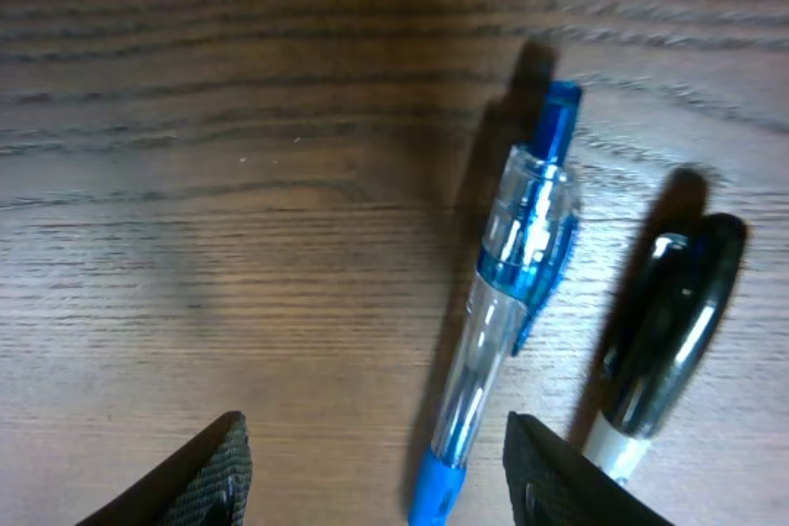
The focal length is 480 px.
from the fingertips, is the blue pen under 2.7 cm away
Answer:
nope
